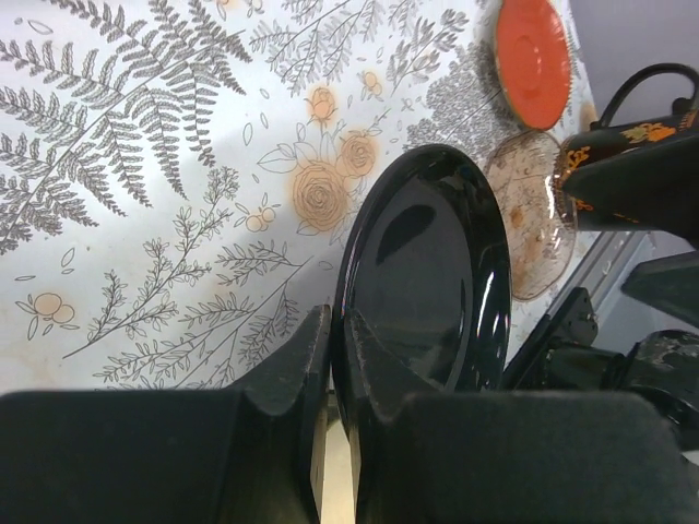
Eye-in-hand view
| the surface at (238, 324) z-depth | 0.238m |
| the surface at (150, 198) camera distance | 0.208m |
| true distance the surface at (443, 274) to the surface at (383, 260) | 0.048m |
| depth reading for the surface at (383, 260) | 0.170m |
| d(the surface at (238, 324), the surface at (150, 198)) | 0.081m |
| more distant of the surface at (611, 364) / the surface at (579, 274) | the surface at (579, 274) |
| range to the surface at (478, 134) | 0.355m |
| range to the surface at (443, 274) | 0.204m |
